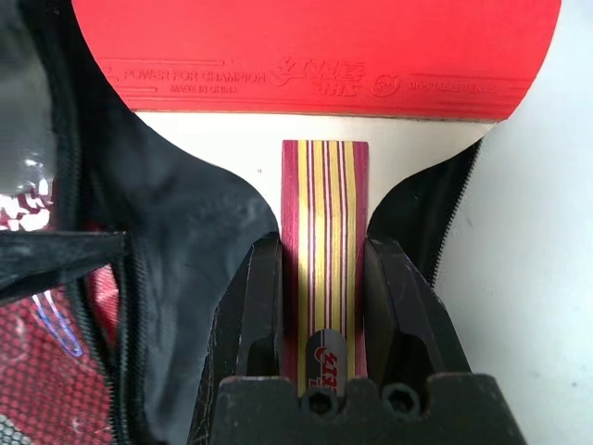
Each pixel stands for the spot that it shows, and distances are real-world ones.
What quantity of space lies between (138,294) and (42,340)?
4.9 cm

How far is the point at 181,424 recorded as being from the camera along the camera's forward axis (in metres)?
0.171

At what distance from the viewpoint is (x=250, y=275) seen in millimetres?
98

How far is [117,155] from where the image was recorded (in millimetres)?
182

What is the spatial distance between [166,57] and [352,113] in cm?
5.6

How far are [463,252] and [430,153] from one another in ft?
0.287

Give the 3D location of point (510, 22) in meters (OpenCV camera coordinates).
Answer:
(0.060, -0.055, 0.099)

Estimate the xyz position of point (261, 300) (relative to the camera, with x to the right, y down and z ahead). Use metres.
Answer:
(-0.007, 0.019, 0.089)

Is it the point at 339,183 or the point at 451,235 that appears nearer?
the point at 339,183

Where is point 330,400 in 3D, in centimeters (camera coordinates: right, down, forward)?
(0.7, 3.1, 6.3)

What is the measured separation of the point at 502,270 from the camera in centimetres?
18.0

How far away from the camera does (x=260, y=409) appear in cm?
6.0

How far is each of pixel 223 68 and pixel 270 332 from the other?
0.074 m

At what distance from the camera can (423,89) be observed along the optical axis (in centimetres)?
10.7

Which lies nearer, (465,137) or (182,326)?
(465,137)

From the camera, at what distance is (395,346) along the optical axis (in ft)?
0.274

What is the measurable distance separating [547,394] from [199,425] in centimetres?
18.2

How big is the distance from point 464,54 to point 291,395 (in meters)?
0.100

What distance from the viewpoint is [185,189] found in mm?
180

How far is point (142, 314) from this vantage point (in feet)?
0.570

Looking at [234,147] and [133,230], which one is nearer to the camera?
[234,147]
